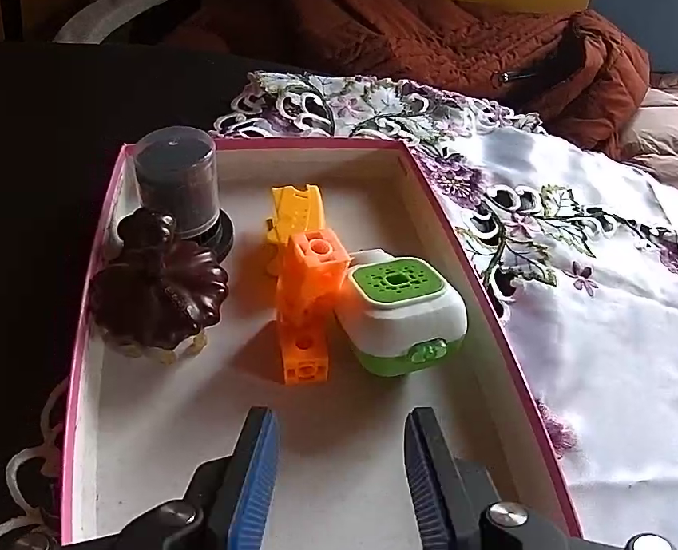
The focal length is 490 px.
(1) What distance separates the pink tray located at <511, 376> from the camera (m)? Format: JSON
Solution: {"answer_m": 0.214}
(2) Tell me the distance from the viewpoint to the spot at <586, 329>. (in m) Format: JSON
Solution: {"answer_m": 0.282}
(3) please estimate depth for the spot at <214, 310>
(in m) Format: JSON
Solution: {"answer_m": 0.210}
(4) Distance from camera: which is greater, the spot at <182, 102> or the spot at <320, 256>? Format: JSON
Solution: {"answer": "spot at <182, 102>"}
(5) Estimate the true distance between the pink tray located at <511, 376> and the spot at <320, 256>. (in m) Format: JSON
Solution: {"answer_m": 0.103}
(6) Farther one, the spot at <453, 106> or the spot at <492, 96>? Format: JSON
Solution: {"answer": "spot at <492, 96>"}
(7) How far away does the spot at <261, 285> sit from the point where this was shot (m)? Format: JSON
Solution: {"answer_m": 0.260}
